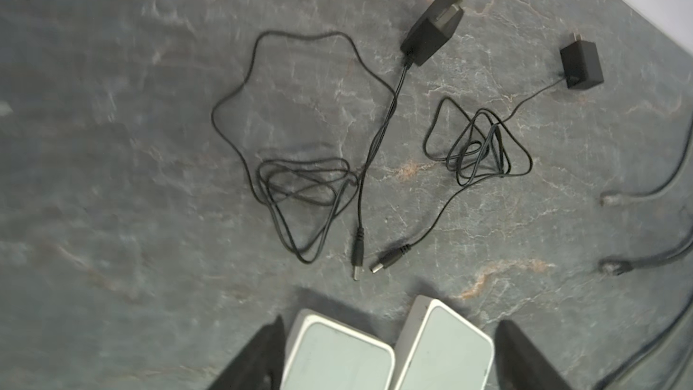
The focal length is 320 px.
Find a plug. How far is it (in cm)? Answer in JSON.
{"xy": [430, 32], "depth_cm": 26.6}
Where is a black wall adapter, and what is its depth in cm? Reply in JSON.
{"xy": [579, 54], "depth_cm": 37.9}
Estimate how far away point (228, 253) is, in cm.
20.8
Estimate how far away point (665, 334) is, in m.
0.38
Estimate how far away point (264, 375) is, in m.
0.08
